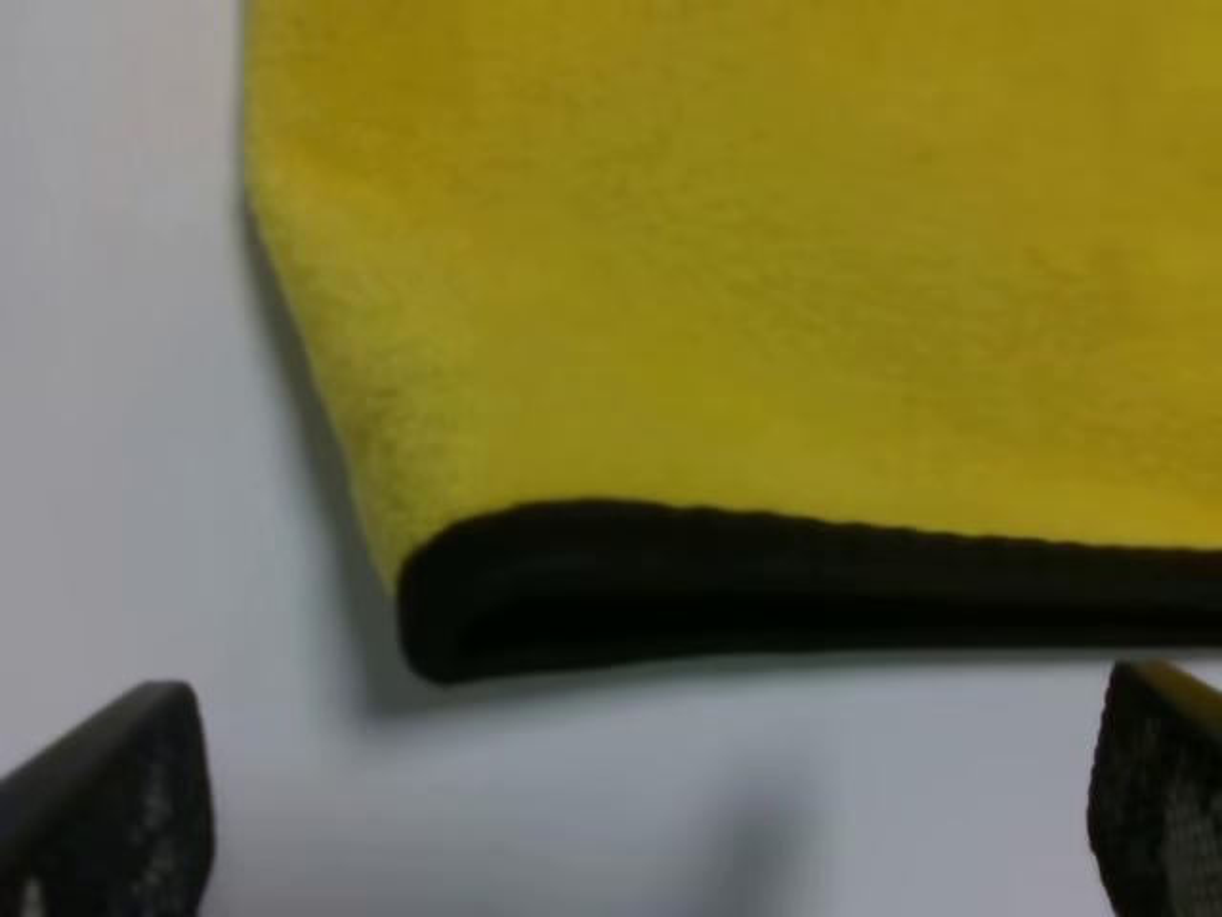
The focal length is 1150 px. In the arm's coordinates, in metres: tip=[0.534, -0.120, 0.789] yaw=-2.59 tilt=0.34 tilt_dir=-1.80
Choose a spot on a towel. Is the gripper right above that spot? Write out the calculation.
Towel: at (802, 583)
Going straight down, the gripper lands at: (591, 676)
Error right in the picture ≈ 0.025 m
Error up in the picture ≈ 0.013 m
Picture right, in the arm's axes = (cos(yaw), sin(yaw)) = (cos(-2.59), sin(-2.59)) = (-0.852, -0.524)
Picture up, in the arm's axes = (-sin(yaw), cos(yaw)) = (0.524, -0.852)
Move = error right × picture right + error up × picture up = 0.025 × (-0.852, -0.524) + 0.013 × (0.524, -0.852) = (-0.014, -0.024) m
Goal = tip + move = (0.534, -0.120) + (-0.014, -0.024) = (0.520, -0.144) m
Length of the move = √((-0.014)² + (-0.024)²) = 0.028 m
Lined up (within 0.02 m)? 0.028 ≥ 0.02, so no
